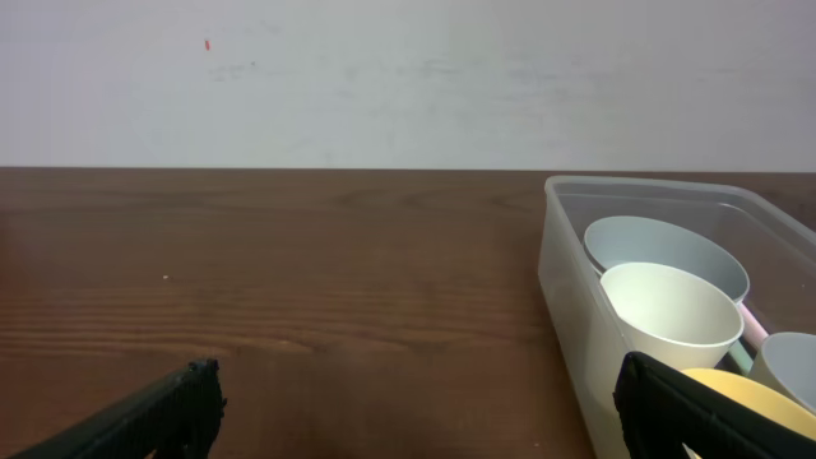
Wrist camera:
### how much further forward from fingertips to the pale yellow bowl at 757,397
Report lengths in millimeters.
Estimated 69 millimeters.

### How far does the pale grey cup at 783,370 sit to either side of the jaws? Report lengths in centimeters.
Looks like 19 centimeters to the right.

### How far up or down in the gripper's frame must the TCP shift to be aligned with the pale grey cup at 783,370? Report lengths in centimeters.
It's 8 centimeters down.

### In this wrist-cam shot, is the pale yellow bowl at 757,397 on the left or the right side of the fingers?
Right, judging by the image.

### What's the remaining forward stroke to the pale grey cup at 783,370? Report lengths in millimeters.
Around 86 millimeters forward.

